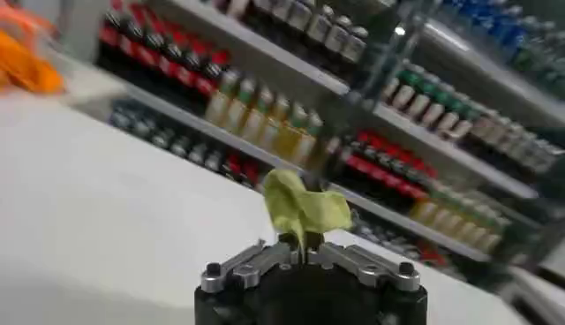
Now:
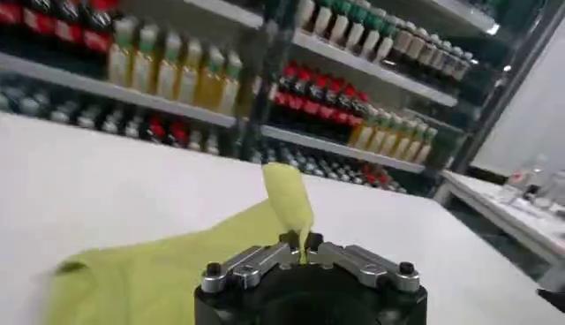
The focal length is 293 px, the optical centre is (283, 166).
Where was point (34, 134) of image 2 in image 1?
[161, 162]
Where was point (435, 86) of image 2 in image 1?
[511, 174]
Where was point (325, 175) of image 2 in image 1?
[378, 242]
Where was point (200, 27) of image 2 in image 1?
[288, 85]
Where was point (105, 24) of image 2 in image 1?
[216, 74]
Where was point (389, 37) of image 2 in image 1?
[468, 121]
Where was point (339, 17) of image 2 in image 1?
[419, 96]
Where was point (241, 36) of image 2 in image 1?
[322, 99]
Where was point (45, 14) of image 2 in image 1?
[174, 61]
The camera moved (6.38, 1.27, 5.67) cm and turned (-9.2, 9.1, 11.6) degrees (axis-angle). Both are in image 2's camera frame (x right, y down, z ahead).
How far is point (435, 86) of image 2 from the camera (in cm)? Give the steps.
In image 1: (511, 174)
Lens distortion: small
Without the rotation = (511, 174) rotated by (9.2, -9.1, -11.6) degrees = (440, 90)
Shift in x = 440 - 435 = 5 px, too small to triangulate
Depth: about 134.8 cm
